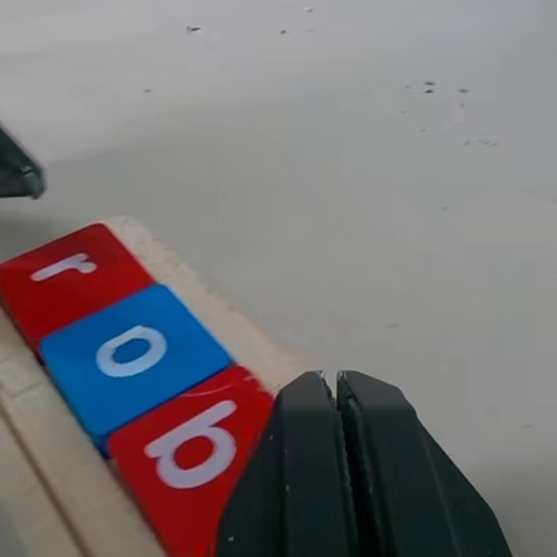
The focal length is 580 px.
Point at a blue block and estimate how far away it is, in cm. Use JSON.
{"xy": [128, 357], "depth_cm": 11.5}
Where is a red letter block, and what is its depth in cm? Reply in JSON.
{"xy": [83, 272], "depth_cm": 13.3}
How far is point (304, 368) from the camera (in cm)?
12.4
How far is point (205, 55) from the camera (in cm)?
24.6
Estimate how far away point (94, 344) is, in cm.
11.8
